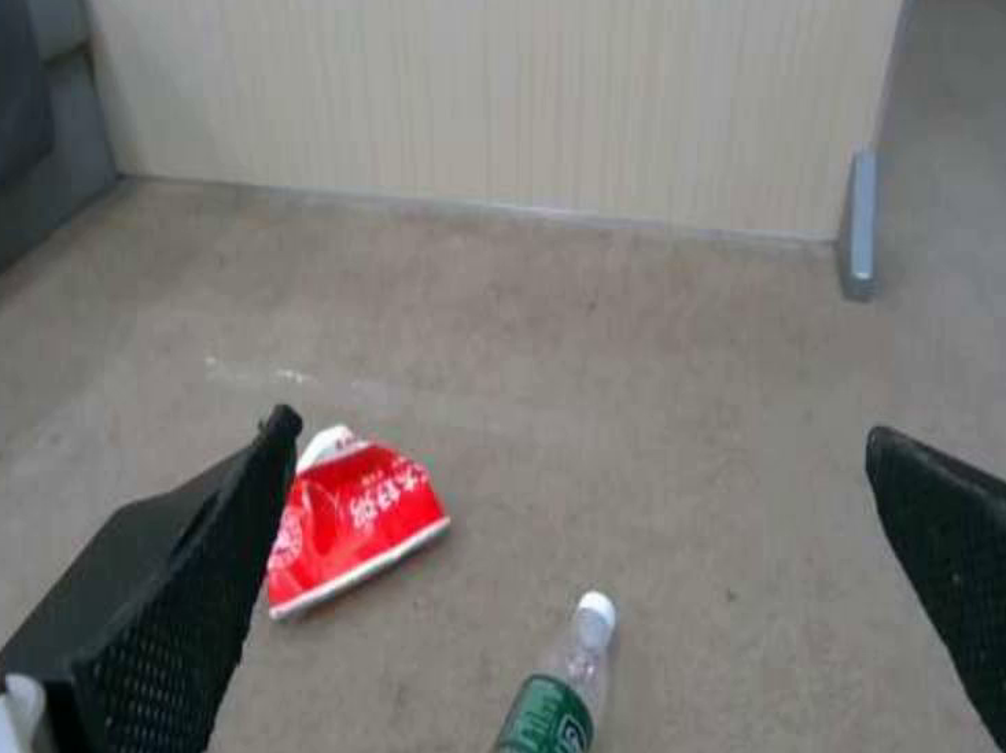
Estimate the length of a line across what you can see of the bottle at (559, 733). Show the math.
Real size ≈ 5.8 cm
Opposite edges: (508, 716), (591, 745)
Apparent size = √((591 - 508)² + (745 - 716)²) = 88 px
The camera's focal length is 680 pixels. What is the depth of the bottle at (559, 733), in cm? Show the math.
Depth = focal length · real size / apparent size = 680 · 5.8 / 88 = 44.8 cm
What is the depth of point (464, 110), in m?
1.035
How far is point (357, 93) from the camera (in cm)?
104.8
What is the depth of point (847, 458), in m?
0.705
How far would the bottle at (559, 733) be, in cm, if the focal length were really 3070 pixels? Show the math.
Depth = focal length · real size / apparent size = 3070 · 5.8 / 88 = 202.3 cm
